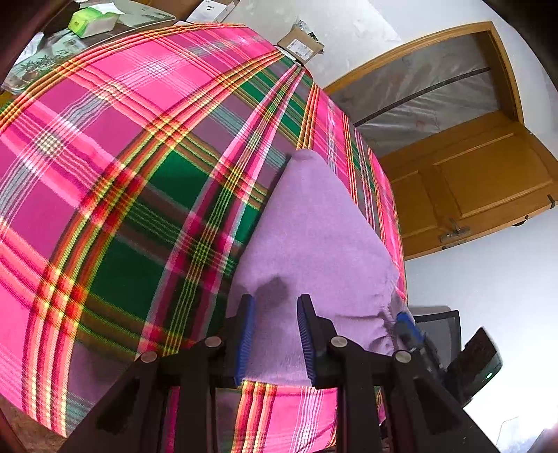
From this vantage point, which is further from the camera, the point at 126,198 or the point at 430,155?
the point at 430,155

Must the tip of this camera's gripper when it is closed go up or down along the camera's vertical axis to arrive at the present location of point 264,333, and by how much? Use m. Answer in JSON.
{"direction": "down", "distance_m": 0.025}

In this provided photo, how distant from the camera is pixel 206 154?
159mm

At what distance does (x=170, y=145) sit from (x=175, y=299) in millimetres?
113

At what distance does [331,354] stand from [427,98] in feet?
6.121

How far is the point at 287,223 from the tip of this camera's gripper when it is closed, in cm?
6.2

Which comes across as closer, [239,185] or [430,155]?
[239,185]

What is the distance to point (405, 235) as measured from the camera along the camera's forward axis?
107.3 centimetres

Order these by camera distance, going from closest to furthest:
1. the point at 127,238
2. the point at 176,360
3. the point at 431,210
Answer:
1. the point at 176,360
2. the point at 127,238
3. the point at 431,210

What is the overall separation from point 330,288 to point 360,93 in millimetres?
1621

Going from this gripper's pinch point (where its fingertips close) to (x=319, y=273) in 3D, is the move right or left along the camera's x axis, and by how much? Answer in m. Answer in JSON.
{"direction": "right", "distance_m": 0.039}

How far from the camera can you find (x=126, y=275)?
97 millimetres

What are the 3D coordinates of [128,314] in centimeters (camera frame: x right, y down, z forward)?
(-8.1, 3.8, 9.2)

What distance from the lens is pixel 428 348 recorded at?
210 mm

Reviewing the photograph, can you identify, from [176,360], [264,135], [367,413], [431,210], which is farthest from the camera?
[431,210]

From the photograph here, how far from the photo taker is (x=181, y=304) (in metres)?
0.117

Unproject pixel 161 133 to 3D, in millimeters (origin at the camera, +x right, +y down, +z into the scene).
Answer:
(-89, -86, 132)

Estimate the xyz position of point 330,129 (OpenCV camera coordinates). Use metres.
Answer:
(0.112, -0.244, 0.395)

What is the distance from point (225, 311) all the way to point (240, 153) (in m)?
0.141

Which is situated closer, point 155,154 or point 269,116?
point 155,154

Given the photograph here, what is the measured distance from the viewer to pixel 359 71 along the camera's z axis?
2.825 ft

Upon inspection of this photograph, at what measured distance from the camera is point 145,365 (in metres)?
0.063

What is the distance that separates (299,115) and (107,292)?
35.4cm

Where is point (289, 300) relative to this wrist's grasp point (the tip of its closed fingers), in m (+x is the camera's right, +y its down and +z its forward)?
(0.010, 0.007, 0.028)

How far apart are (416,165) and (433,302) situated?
3.193 ft

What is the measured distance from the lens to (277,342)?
14.0cm

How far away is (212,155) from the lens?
0.163 meters
